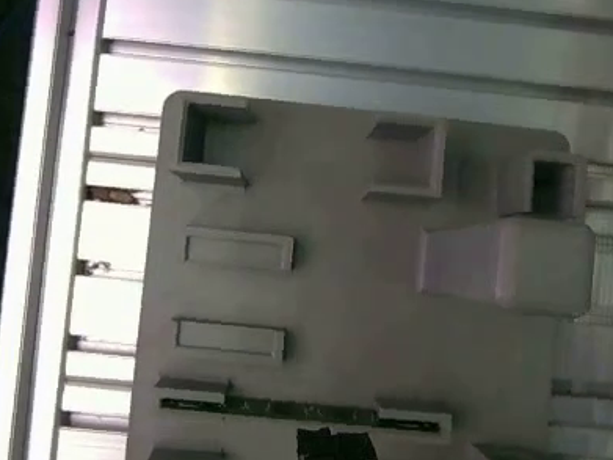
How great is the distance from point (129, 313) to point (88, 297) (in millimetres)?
23

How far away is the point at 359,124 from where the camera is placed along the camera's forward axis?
326 millimetres

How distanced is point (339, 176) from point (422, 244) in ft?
0.182

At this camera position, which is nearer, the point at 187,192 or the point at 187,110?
the point at 187,110

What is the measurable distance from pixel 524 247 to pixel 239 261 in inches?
6.30

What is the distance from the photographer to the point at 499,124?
13.25 inches

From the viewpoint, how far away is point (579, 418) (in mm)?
335

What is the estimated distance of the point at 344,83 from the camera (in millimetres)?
333

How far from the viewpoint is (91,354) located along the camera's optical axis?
32.6 centimetres

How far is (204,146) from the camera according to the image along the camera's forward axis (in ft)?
1.062

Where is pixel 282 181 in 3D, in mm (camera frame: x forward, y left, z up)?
(324, 12, 25)

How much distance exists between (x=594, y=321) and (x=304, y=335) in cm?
15.7

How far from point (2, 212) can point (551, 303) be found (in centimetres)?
114.2

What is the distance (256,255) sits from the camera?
1.028ft

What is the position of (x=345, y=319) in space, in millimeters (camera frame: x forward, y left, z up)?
(323, -20, -46)

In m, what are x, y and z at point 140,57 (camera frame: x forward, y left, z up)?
(0.332, 0.090, 0.093)

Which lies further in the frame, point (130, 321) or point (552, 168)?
point (130, 321)

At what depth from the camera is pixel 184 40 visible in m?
0.332

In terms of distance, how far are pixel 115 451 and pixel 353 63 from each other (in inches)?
9.51

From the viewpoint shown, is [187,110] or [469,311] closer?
[187,110]

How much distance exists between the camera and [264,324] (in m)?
0.320
